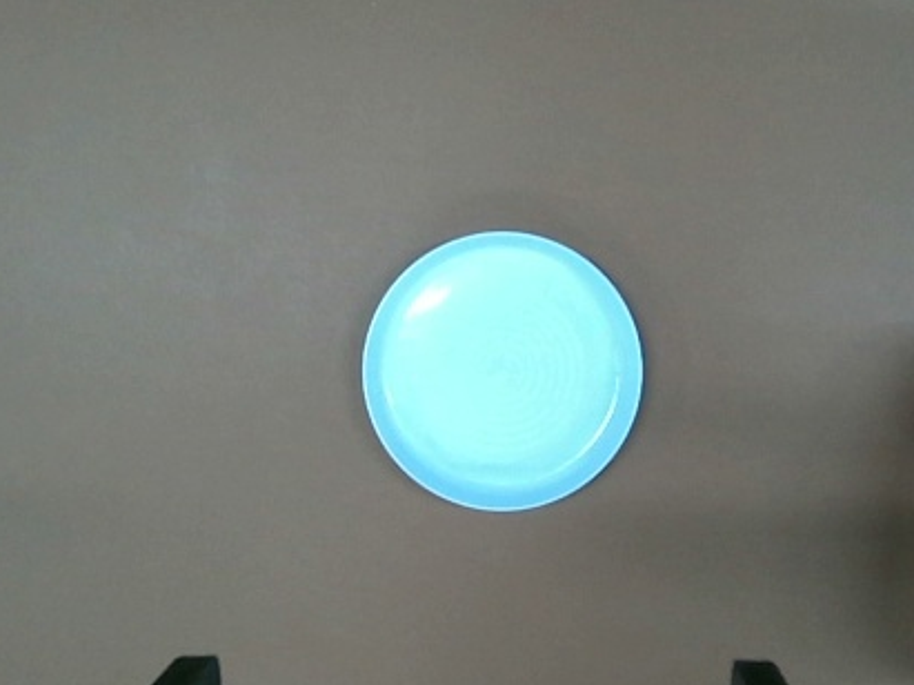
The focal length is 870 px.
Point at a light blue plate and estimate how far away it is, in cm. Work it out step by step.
Location: (501, 345)
Endpoints: (363, 371), (641, 371)
Size in the image = 641 - 363 = 278 px
Physical size ~ 18.5 cm
Distance from the camera = focal length * physical size / size in the image = 870 * 18.5 / 278 = 57.9 cm
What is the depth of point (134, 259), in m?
0.583
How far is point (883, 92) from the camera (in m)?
0.582
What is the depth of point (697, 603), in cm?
60.4
